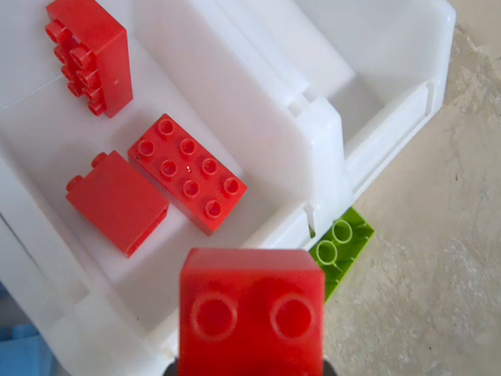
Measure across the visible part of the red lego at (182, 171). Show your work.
Physical size ~ 6.3 cm
Edge pixels: (142, 134), (229, 213)
Size in the image = sqrt((229 - 142)**2 + (213 - 134)**2) = 118 px
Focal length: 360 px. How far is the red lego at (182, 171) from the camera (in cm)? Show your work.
Distance = focal length * physical size / size in the image = 360 * 6.3 / 118 = 19.2 cm
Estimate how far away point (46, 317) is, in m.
0.120
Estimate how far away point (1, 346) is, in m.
0.151
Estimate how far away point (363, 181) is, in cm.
21.6
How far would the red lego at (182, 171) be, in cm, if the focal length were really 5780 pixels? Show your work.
Distance = focal length * physical size / size in the image = 5780 * 6.3 / 118 = 308.6 cm
